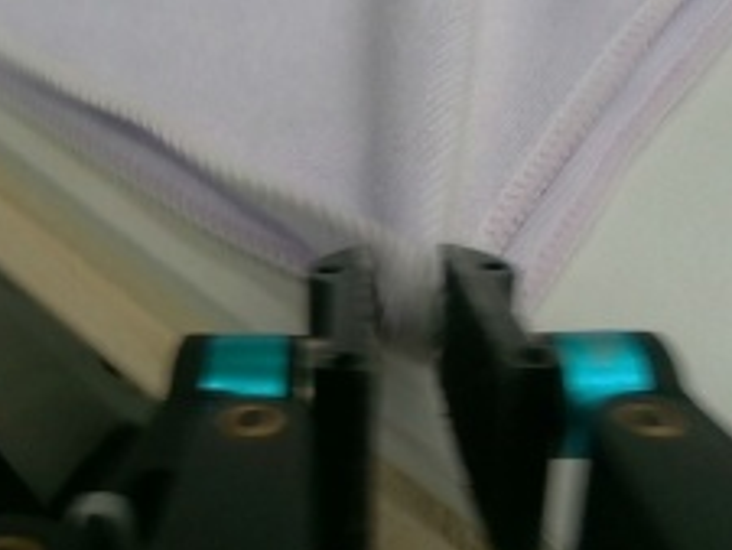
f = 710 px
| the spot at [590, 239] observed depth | 0.128 meters. |
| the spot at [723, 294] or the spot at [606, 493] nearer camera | The spot at [606, 493]. |
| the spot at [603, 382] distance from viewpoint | 0.075 meters. |
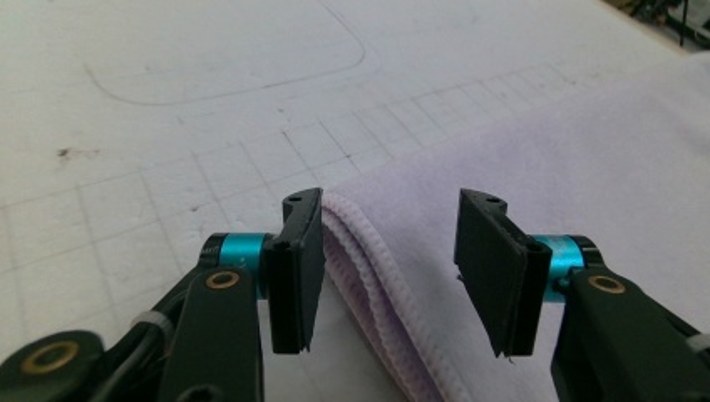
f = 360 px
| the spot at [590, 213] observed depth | 0.177 meters. |
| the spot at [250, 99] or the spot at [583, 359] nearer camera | The spot at [583, 359]. |
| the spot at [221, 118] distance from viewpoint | 0.161 meters. |
